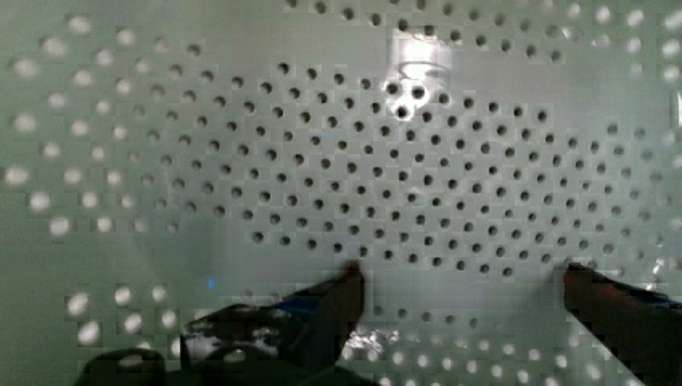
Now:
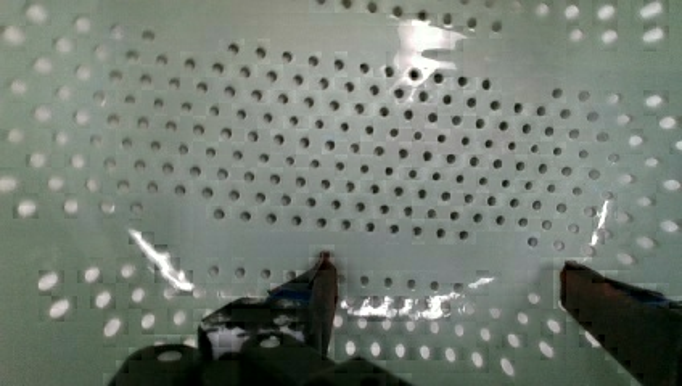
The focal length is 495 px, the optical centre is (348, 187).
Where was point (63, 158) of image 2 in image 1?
out of view
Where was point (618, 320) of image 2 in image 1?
on the gripper
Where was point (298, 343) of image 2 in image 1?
on the gripper
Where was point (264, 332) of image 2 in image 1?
on the gripper
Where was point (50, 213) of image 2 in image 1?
out of view
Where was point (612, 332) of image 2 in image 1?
on the gripper
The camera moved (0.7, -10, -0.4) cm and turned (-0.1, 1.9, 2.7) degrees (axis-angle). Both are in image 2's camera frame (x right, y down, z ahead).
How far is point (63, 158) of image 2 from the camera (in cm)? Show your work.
Same point in image 1: out of view, so can't triangulate
Estimated depth: about 16.9 cm
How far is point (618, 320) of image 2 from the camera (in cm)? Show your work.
Same point in image 1: it moves with the camera, so can't triangulate
Estimated depth: about 13.8 cm
